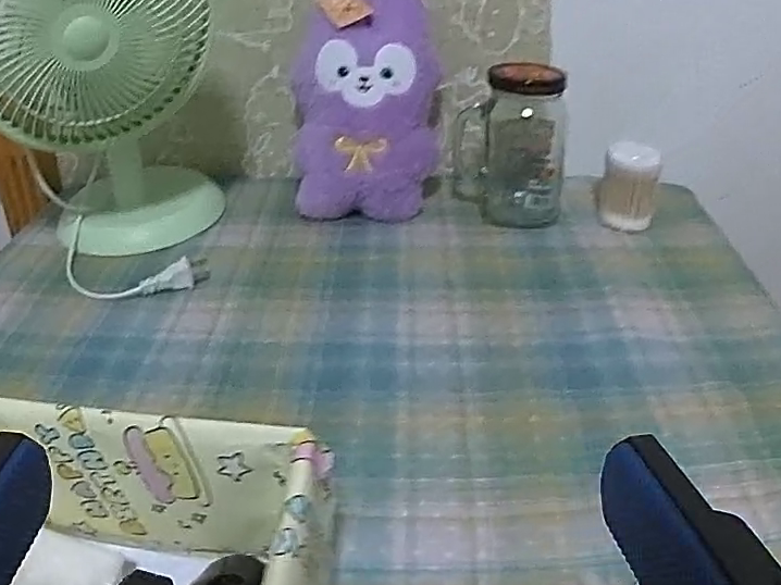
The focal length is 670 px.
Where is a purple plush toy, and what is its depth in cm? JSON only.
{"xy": [362, 82], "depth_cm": 59.0}
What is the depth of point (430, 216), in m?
0.633
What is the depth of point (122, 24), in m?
0.477
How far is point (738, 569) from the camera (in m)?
0.068
